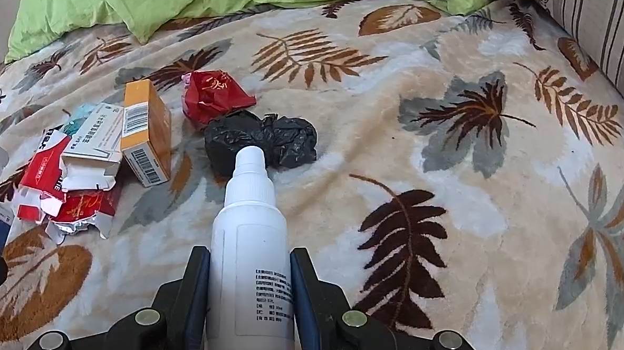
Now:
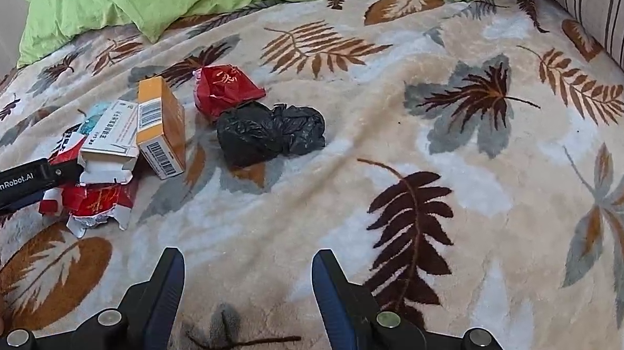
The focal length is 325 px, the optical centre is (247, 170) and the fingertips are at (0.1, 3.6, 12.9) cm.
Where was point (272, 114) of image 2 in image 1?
[262, 125]
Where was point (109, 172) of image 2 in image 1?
[91, 177]
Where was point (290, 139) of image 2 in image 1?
[280, 151]
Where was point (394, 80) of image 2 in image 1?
[389, 93]
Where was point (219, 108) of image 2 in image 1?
[207, 115]
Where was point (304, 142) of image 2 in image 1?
[294, 155]
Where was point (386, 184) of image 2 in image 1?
[378, 202]
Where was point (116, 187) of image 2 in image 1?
[98, 194]
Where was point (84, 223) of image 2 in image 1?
[63, 230]
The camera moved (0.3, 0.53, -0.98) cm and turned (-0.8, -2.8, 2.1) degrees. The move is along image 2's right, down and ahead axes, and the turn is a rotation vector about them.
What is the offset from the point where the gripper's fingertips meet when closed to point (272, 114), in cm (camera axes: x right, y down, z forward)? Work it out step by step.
Same point in image 1: (262, 125)
Lens distortion: small
Corrected for the turn = (262, 125) rotated by (0.8, 2.8, -2.1) degrees = (276, 119)
Parallax in y = 119 - 114 = 5 px, too small to triangulate
Depth by eye: about 25.1 cm
Right of the camera = (x - centre x) * depth / focal length = (272 - 247) * 25.1 / 325 = 1.9 cm
Down from the camera = (y - centre y) * depth / focal length = (114 - 170) * 25.1 / 325 = -4.3 cm
From the fingertips = (right, down, depth) - fingertips = (1.9, -4.3, 25.1) - (0.1, 3.6, 12.9) = (1.8, -7.9, 12.2) cm
Would the fingertips close on that exact spot? no
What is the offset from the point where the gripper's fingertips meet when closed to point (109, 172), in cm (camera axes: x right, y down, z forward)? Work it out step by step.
Same point in image 1: (91, 177)
Lens distortion: too large to triangulate
Depth by eye: about 24.8 cm
Right of the camera: about -11.2 cm
Down from the camera: about 0.1 cm
From the fingertips = (right, down, depth) - fingertips = (-11.2, 0.1, 24.8) - (0.1, 3.6, 12.9) = (-11.3, -3.5, 11.9) cm
Would the fingertips close on that exact spot? no
